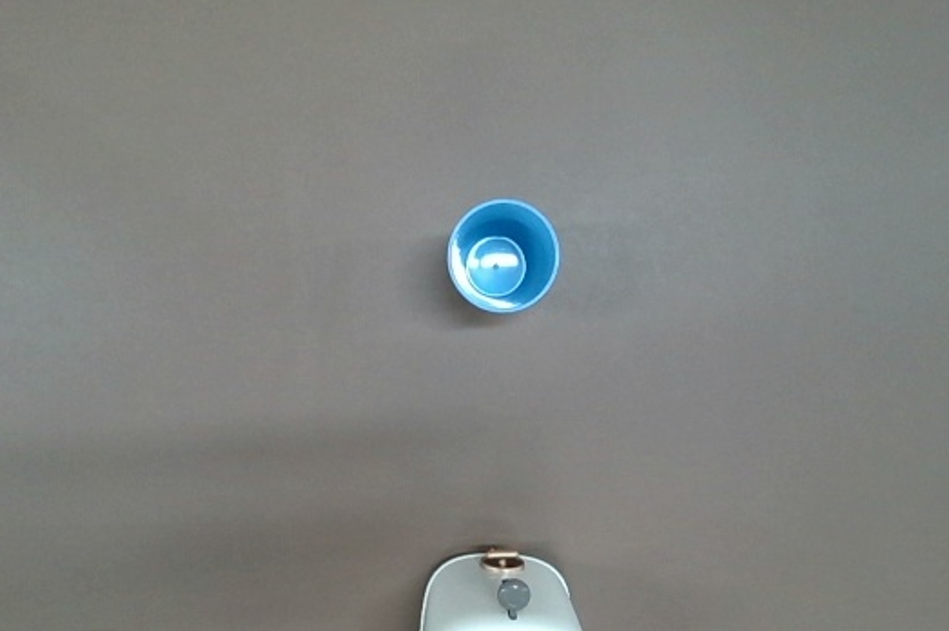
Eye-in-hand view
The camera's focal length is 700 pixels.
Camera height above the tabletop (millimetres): 640
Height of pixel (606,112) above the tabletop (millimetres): 0
